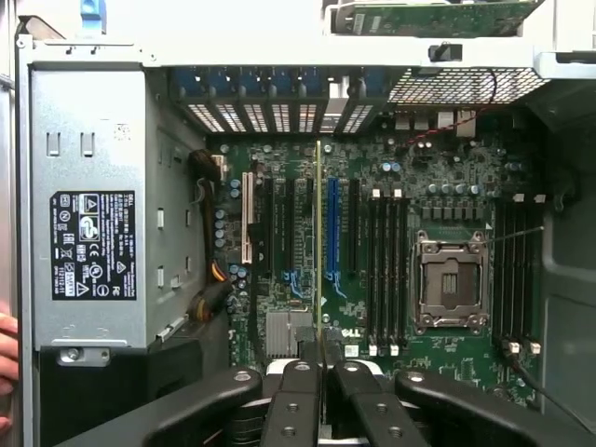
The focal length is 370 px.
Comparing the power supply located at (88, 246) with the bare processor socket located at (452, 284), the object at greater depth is the bare processor socket.
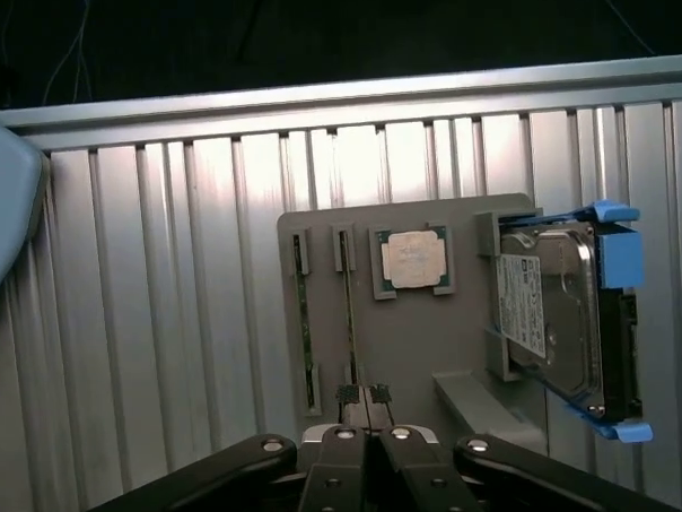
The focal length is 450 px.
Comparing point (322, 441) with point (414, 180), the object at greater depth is point (414, 180).
